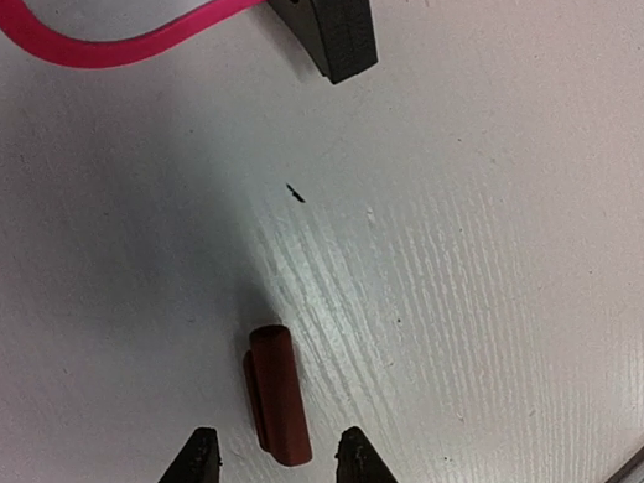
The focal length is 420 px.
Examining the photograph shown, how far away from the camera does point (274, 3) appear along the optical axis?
0.097 meters

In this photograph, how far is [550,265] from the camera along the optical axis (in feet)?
0.452

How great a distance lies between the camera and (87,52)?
6.7 cm

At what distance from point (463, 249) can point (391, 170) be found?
1.36 inches

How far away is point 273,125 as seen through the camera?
4.22 inches

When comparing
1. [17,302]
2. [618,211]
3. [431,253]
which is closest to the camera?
[17,302]

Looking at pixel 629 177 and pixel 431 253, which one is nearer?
pixel 431 253

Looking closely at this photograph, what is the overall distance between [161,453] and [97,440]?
0.020 meters

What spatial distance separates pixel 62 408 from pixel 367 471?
0.293 ft

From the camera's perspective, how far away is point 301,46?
0.106 m

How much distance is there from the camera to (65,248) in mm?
97

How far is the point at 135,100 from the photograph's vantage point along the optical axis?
0.097 meters

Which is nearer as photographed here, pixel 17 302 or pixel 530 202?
pixel 17 302

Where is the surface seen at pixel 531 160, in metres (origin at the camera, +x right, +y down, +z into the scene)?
(0.072, -0.027, 0.130)

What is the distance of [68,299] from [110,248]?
0.063 feet

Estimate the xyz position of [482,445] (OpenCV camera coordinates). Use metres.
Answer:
(0.063, 0.077, 0.141)

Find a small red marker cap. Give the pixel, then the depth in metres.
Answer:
(276, 395), 0.111 metres

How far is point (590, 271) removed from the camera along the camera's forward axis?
144 millimetres
